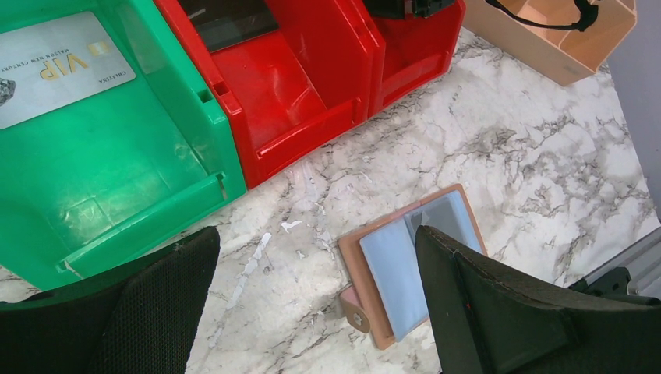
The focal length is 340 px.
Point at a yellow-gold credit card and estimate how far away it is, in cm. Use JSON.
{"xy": [62, 61], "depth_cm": 22.2}
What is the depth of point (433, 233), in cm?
13.1
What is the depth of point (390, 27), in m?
0.352
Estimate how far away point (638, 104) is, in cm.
56.2
